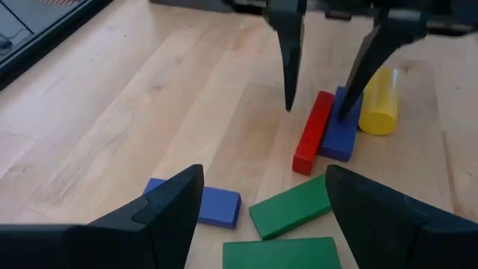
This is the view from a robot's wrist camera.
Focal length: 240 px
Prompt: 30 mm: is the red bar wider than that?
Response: No.

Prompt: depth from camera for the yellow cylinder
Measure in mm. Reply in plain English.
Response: The camera is 200 mm from the yellow cylinder.

